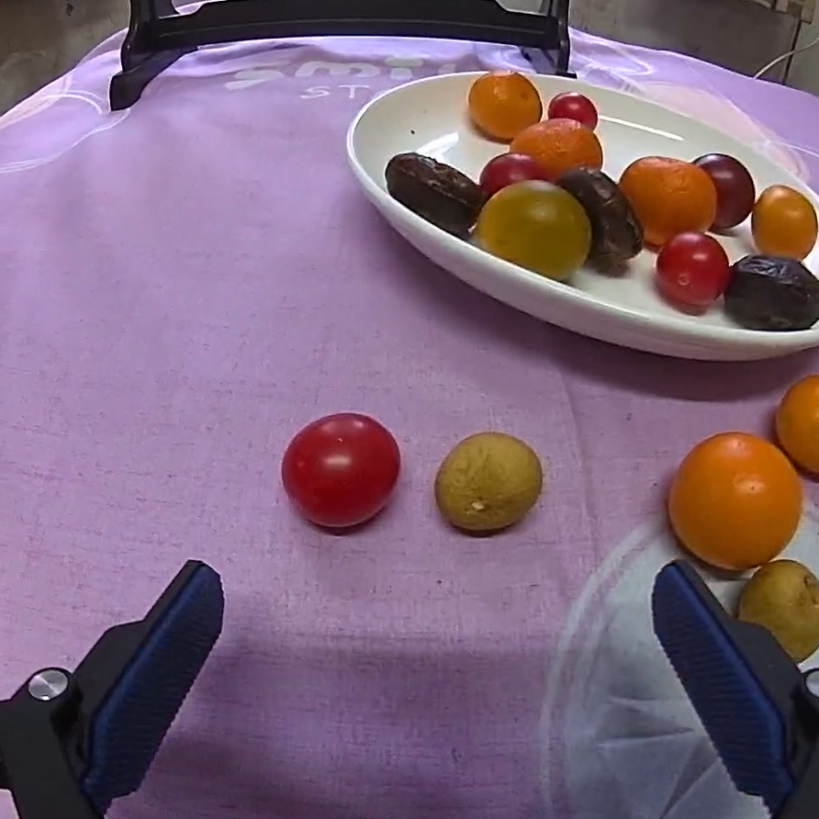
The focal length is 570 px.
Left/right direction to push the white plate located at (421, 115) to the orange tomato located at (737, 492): right.
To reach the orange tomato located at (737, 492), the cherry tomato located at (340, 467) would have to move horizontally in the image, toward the right.
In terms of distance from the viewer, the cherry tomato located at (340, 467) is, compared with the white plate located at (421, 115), closer.
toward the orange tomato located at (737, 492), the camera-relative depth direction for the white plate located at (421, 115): closer
